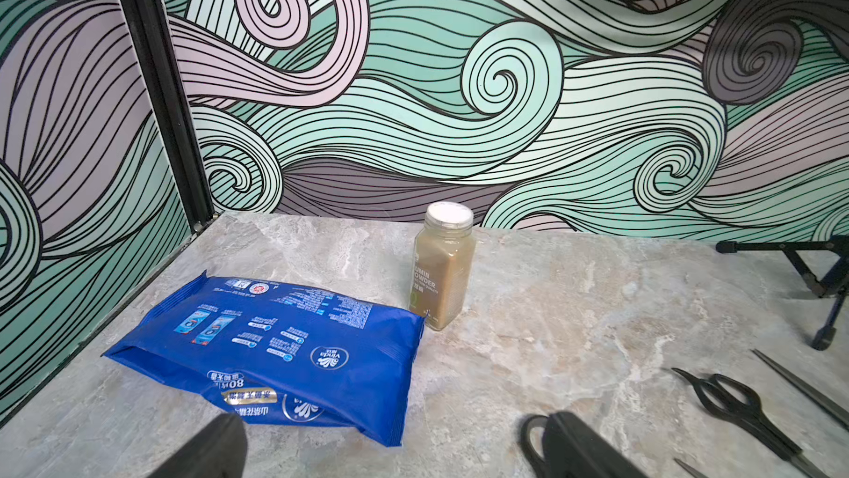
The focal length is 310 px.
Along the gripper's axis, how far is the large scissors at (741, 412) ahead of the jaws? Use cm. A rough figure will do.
10
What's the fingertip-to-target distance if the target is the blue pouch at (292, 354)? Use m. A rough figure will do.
0.16
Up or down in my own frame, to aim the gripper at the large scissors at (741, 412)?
down
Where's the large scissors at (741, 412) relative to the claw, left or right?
right
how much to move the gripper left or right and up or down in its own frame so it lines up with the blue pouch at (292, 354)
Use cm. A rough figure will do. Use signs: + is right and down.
[-7, 8]
